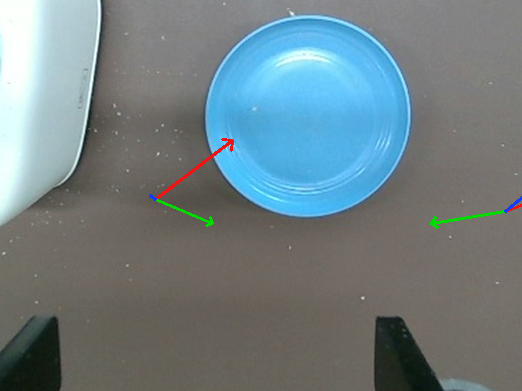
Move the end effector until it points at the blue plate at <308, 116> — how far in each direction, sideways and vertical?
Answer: right 6.5 centimetres and up 3.9 centimetres
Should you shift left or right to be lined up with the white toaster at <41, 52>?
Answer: left
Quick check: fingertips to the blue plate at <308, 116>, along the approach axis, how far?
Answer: 37.4 centimetres
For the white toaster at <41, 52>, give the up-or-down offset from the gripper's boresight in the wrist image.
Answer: up 9.5 centimetres
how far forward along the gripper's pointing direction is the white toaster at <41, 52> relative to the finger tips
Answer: 22.5 centimetres
